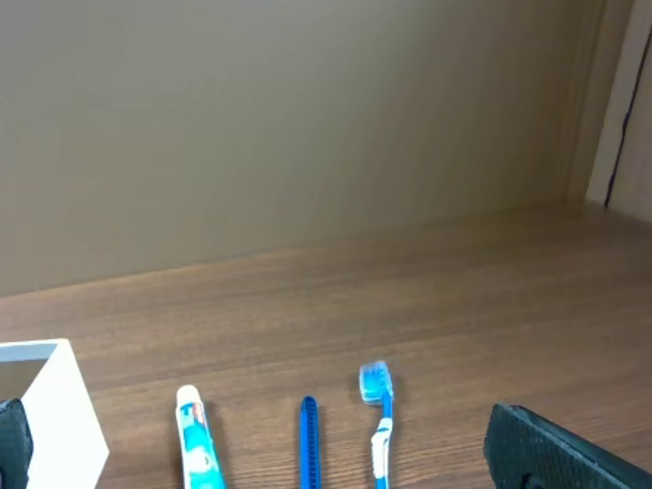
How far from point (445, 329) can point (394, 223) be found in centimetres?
24.9

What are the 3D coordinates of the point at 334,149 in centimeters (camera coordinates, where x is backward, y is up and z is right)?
(-60.6, 12.0, 0.8)

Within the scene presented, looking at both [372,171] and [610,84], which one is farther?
[610,84]

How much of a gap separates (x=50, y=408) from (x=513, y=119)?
62.9 cm

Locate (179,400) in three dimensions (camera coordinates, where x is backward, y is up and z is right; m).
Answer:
(-0.349, -0.118, -0.111)

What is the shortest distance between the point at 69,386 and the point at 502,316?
0.376m

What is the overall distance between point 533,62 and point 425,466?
53.1 cm

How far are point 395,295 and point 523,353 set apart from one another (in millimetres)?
138

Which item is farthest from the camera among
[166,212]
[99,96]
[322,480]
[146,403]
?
[166,212]

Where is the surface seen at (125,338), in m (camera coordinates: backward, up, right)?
(-0.463, -0.096, -0.204)

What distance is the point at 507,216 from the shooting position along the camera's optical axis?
69.3cm

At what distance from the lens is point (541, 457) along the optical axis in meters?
0.082

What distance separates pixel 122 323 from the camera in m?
0.490

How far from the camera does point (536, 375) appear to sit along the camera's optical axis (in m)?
0.391

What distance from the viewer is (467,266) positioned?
56.6 cm

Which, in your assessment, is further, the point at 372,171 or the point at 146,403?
the point at 372,171

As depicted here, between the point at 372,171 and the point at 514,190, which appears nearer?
the point at 372,171

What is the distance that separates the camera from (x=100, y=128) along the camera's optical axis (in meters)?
0.514

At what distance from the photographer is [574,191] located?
739 mm

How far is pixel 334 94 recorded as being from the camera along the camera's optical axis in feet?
1.897

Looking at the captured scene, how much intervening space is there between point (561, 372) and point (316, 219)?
1.124ft

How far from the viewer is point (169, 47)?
50.3cm

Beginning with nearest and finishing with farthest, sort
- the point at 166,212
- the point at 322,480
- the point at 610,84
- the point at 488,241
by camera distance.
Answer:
the point at 322,480 → the point at 166,212 → the point at 488,241 → the point at 610,84
